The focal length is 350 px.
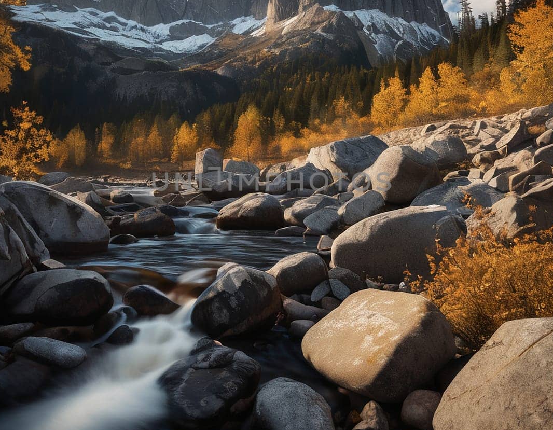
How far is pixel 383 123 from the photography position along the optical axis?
51.4 metres

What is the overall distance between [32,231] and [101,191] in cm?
2191

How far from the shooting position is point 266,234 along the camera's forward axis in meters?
13.7

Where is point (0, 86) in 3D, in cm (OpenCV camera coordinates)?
(-1200, -562, 1451)

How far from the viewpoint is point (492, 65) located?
1881 inches

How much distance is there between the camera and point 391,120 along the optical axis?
50.3m

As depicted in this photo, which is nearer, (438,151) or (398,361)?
(398,361)

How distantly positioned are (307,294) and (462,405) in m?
3.75

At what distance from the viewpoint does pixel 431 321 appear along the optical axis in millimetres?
3960

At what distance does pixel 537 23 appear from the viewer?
93.7 feet

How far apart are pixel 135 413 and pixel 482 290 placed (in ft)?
13.6

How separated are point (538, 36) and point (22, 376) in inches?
1484

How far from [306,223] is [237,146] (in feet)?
179

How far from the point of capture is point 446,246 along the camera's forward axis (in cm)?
664

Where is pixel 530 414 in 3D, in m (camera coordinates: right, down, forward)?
(1.70, 1.32, 2.54)

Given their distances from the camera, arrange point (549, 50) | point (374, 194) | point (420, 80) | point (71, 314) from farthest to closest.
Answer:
1. point (420, 80)
2. point (549, 50)
3. point (374, 194)
4. point (71, 314)

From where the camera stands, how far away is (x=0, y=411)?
3702mm

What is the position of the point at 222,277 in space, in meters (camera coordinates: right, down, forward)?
(-0.92, 1.01, 6.02)

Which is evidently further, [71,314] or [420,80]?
[420,80]

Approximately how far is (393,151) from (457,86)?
3706 cm

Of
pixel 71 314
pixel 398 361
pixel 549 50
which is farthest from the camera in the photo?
pixel 549 50

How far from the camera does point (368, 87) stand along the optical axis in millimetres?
65704
